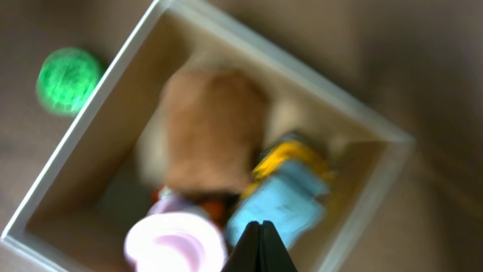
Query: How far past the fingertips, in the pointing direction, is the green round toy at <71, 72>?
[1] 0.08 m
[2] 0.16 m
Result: 2
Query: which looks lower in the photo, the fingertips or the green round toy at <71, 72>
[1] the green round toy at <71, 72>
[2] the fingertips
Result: 2
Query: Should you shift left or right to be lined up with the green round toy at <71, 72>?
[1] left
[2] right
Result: 1
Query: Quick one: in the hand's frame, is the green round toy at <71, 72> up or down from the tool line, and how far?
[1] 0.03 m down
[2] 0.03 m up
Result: 2
